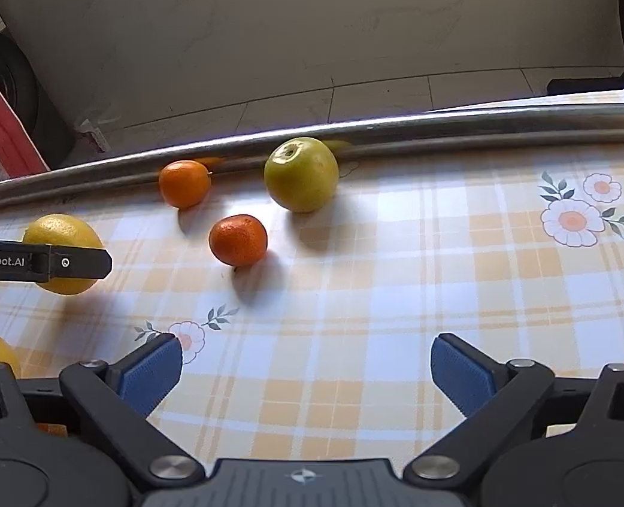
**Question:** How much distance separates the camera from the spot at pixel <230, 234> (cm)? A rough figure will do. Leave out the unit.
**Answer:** 26

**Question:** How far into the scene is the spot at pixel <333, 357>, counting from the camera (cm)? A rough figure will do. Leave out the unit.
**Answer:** 22

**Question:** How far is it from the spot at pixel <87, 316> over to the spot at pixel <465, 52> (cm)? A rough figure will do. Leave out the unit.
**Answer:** 125

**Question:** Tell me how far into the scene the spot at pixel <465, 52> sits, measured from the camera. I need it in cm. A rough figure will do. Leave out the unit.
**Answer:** 117

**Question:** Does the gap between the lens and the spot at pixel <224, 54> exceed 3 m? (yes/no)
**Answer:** no

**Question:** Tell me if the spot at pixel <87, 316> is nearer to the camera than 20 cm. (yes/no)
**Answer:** no

